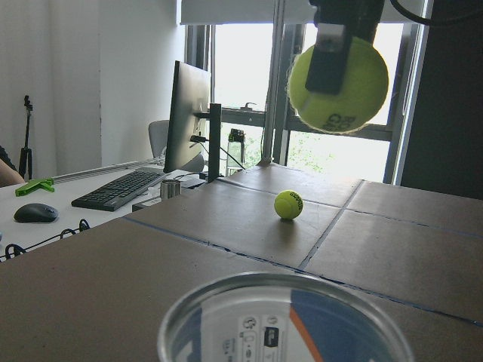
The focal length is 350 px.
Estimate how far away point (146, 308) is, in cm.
45.6
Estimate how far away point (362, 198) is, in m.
1.05
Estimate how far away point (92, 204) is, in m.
1.07
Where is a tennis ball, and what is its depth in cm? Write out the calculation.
Pixel: (289, 204)
Edges: (274, 204), (303, 204)
Apparent size = 303 - 274 = 29 px
Actual size ≈ 6.5 cm
Depth = focal length * actual size / apparent size = 350 * 6.5 / 29 = 78.4 cm
